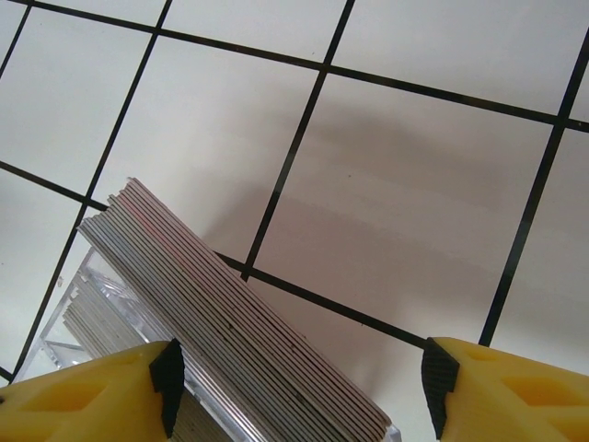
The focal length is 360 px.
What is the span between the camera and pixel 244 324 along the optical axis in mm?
79

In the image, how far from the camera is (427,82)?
6.13 inches

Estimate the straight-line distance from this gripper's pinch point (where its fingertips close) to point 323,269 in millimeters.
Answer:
65

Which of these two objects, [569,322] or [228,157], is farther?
[228,157]

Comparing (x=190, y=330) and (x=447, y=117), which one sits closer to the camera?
(x=190, y=330)

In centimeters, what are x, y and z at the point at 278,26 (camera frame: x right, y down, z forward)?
(-0.8, -9.8, 17.8)

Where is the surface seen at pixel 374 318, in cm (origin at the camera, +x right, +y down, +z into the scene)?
(3.3, 3.8, 14.8)

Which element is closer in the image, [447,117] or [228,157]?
[447,117]

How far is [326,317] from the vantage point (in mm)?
153

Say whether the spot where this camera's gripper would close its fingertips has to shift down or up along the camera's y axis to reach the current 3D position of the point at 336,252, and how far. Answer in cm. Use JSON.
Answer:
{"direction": "up", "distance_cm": 2.3}

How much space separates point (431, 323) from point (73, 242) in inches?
7.09

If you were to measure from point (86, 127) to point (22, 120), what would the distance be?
0.159 ft

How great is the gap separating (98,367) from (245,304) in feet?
0.107

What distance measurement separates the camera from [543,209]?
13.8 centimetres

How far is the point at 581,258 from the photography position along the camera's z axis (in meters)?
0.132

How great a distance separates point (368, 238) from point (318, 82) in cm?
7.6

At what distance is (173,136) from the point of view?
184 mm

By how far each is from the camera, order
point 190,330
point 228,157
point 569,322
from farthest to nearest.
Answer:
point 228,157
point 569,322
point 190,330

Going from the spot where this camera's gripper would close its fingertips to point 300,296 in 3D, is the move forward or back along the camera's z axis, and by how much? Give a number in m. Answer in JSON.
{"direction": "forward", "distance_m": 0.064}

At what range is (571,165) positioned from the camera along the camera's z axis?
0.451ft

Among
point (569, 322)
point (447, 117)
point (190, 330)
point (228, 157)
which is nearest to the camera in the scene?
point (190, 330)

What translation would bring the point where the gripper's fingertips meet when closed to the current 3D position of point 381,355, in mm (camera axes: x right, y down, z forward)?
(33, 18, 52)

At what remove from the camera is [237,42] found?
0.600ft

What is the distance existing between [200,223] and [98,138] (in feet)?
0.265

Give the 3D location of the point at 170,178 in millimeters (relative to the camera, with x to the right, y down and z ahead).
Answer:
(-62, -23, 181)

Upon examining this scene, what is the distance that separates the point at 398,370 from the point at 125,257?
4.34 inches

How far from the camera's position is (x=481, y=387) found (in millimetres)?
65
